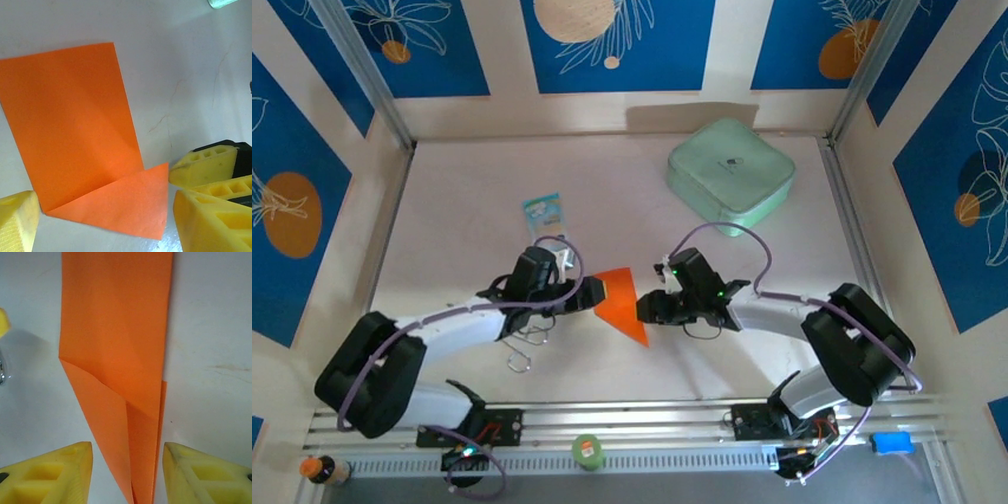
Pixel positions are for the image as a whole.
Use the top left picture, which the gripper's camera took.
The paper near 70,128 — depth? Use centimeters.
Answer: 14.8
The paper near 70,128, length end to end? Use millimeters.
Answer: 155
